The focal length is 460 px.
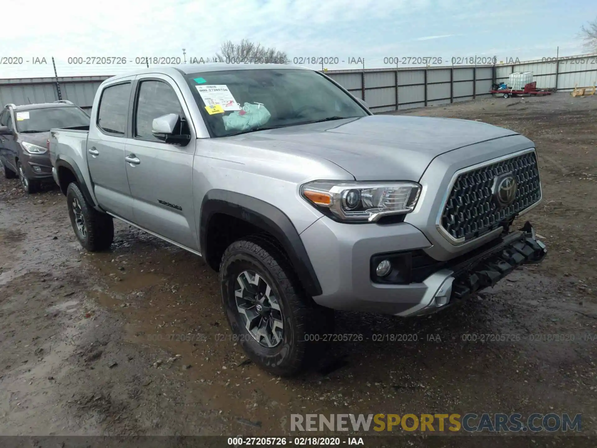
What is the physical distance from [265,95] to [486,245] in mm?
1982

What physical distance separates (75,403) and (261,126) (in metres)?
2.20

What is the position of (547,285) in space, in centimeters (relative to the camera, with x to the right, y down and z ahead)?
(211, 52, 388)

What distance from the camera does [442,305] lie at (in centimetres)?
237

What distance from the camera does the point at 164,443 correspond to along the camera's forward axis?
2.46m

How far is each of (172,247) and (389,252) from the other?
3.90 meters

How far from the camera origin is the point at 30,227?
282 inches

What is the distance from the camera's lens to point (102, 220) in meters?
5.34

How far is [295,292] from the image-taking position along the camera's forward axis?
2537mm

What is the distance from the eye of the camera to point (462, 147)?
259 centimetres

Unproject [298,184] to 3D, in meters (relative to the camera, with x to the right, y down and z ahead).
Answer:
(0.00, -0.21, 2.43)

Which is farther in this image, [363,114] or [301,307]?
[363,114]

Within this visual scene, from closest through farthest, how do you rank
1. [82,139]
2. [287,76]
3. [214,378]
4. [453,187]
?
1. [453,187]
2. [214,378]
3. [287,76]
4. [82,139]

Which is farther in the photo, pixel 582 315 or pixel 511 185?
pixel 582 315

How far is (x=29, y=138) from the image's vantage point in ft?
30.9

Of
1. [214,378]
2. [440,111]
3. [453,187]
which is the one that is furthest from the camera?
[440,111]

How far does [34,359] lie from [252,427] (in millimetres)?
1882

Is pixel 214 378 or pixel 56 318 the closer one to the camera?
pixel 214 378

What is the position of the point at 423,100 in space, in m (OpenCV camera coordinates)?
(8.97, -8.90, 32.88)

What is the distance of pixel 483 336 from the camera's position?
127 inches

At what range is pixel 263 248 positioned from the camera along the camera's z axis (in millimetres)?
2686

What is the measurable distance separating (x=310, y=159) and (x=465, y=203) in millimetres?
864

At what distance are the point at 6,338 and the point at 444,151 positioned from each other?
11.8 feet
